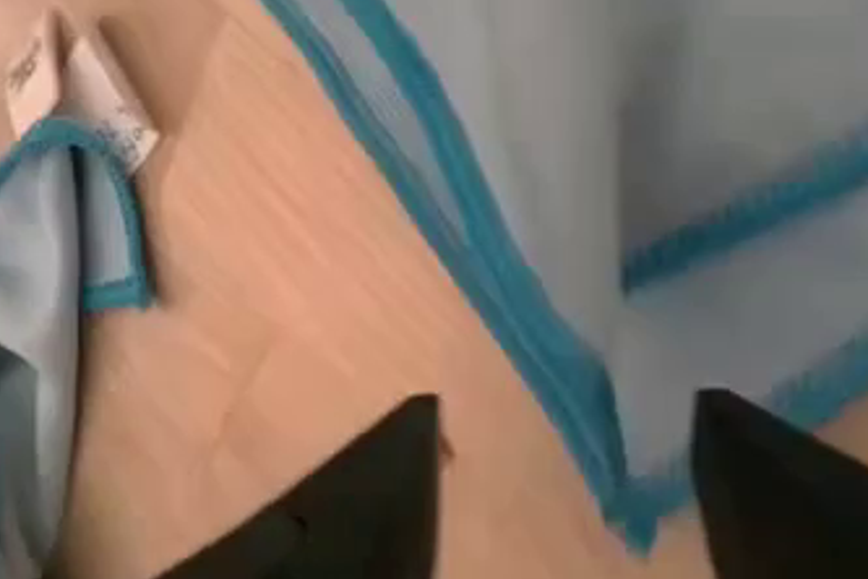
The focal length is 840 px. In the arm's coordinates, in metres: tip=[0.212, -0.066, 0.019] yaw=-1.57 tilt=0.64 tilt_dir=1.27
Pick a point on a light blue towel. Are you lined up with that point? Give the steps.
Light blue towel: at (772, 63)
Going straight down, the gripper lands at: (652, 374)
Offset right in the image ≈ 0.016 m
Offset up in the image ≈ 0.046 m
Image right, in the arm's axes = (cos(yaw), sin(yaw)) = (cos(-1.57), sin(-1.57)) = (0.001, -1.000)
Image up, in the arm's axes = (-sin(yaw), cos(yaw)) = (1.000, 0.001)
Move = offset right × image right + offset up × image up = 0.016 × (0.001, -1.000) + 0.046 × (1.000, 0.001) = (0.046, -0.016) m
Target = tip + move = (0.212, -0.066) + (0.046, -0.016) = (0.258, -0.082) m
Length of the move = √(0.046² + (-0.016)²) = 0.049 m
Lined up (within 0.02 m)? 0.049 ≥ 0.02, so no
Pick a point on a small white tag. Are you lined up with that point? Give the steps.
Small white tag: at (29, 76)
Going straight down, the gripper lands at: (652, 374)
Offset right in the image ≈ -0.163 m
Offset up in the image ≈ 0.050 m
Image right, in the arm's axes = (cos(yaw), sin(yaw)) = (cos(-1.57), sin(-1.57)) = (0.001, -1.000)
Image up, in the arm's axes = (-sin(yaw), cos(yaw)) = (1.000, 0.001)
Move = offset right × image right + offset up × image up = -0.163 × (0.001, -1.000) + 0.050 × (1.000, 0.001) = (0.050, 0.163) m
Target = tip + move = (0.212, -0.066) + (0.050, 0.163) = (0.262, 0.097) m
Length of the move = √(0.050² + 0.163²) = 0.170 m
Lined up (within 0.02 m)? 0.170 ≥ 0.02, so no
